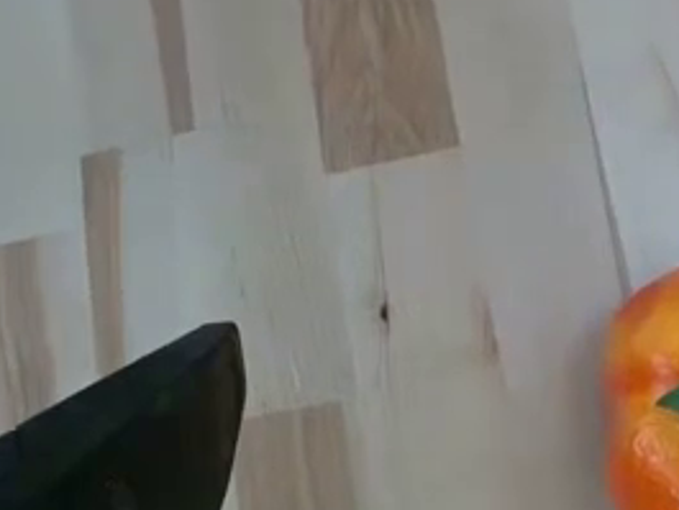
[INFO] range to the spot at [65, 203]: 30 cm
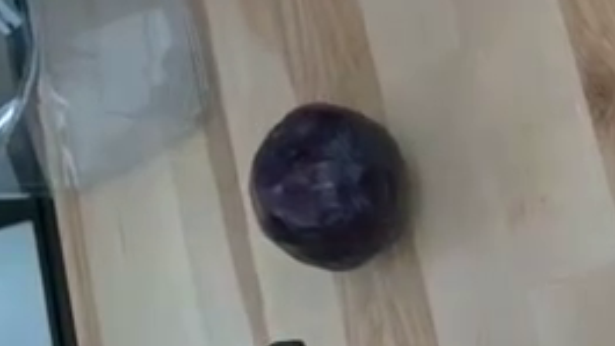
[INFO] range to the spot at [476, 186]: 30 cm
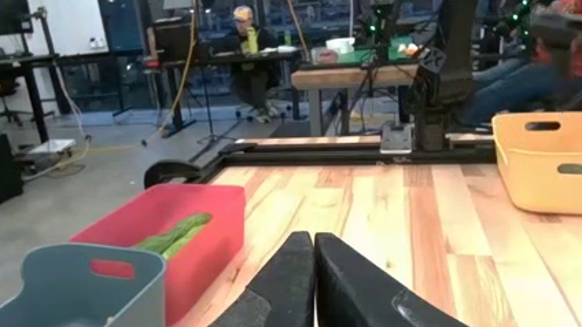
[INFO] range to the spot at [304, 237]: 10 cm
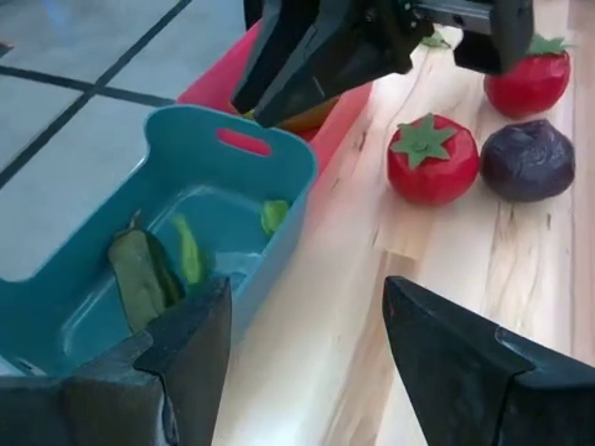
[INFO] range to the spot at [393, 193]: 35 cm
